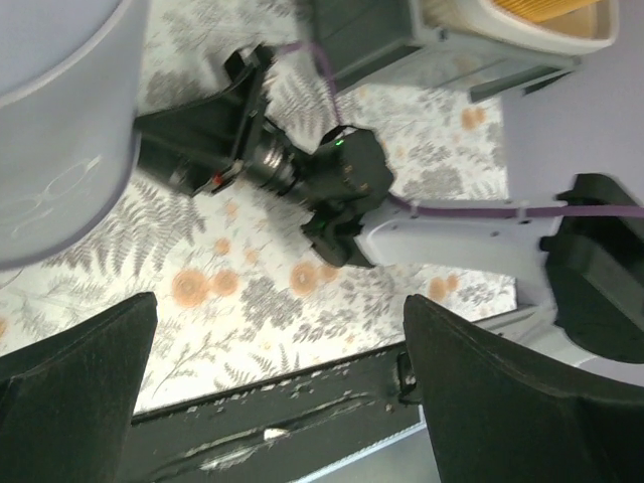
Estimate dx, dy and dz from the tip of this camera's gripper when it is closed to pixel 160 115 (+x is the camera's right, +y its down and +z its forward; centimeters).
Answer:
(-11.3, -12.0, 18.3)

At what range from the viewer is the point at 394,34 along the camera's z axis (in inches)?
17.76

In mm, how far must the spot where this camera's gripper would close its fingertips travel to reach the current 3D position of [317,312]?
400

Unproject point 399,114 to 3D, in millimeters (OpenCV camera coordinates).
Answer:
(115, -190, 660)

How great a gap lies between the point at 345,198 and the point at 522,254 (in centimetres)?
15.2

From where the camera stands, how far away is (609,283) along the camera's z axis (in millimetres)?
306

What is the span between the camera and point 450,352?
4.38 inches

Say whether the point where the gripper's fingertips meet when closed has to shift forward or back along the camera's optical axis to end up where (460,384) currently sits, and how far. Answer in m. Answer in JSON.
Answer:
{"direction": "back", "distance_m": 0.042}

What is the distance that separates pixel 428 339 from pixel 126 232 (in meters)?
0.352

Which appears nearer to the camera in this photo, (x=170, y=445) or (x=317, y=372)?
(x=170, y=445)

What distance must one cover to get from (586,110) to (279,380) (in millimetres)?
705

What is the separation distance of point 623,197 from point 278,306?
341 mm

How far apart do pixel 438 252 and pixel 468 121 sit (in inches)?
18.10

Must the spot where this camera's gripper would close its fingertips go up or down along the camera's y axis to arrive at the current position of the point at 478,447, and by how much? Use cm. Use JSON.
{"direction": "down", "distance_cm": 2.4}

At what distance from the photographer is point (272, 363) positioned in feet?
1.630

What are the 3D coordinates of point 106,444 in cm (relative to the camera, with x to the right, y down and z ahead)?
(-5.5, 5.2, 10.5)

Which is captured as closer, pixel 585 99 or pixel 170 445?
pixel 170 445

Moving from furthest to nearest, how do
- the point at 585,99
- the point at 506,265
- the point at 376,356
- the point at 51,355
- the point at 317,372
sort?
the point at 585,99
the point at 376,356
the point at 317,372
the point at 506,265
the point at 51,355

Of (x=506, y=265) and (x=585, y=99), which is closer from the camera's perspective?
(x=506, y=265)

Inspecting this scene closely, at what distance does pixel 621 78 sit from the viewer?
2.453ft

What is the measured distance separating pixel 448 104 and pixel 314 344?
0.462 m

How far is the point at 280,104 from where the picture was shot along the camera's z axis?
0.523 metres

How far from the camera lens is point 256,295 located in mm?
487

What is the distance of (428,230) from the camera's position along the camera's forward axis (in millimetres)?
389

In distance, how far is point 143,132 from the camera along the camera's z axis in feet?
1.055

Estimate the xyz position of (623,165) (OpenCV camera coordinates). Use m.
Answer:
(0.499, -0.126, 0.756)

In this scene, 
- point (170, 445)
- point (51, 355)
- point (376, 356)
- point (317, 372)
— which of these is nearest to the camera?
point (51, 355)
